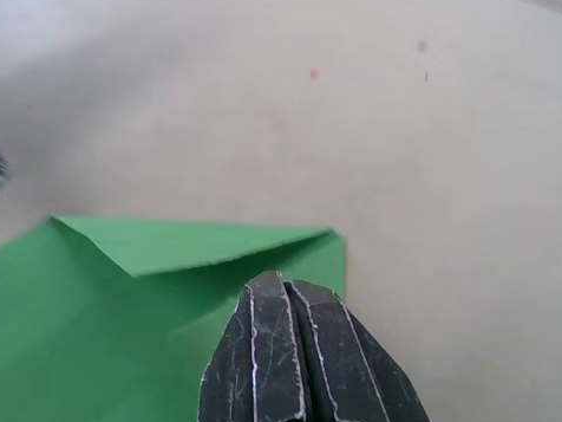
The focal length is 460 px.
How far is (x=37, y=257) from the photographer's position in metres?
0.17

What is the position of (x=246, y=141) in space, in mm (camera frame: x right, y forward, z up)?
(-15, 201, 30)

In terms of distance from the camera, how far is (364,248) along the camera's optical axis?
0.537 feet

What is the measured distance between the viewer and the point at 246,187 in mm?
184

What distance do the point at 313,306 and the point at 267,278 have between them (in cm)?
1.6

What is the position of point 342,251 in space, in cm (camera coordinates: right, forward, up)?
(2.2, 16.3, -1.4)

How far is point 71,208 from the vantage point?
0.599 feet

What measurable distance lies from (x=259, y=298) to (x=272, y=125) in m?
0.14

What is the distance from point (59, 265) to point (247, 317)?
0.12 m

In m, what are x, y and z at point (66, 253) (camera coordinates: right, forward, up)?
(-0.081, 0.169, -0.016)

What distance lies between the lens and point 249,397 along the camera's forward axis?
0.06m

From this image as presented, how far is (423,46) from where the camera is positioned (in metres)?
0.24

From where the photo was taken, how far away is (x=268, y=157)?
0.19m

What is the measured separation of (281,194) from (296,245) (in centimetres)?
2.6

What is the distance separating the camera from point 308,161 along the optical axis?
0.629 feet

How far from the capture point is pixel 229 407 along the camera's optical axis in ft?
0.20
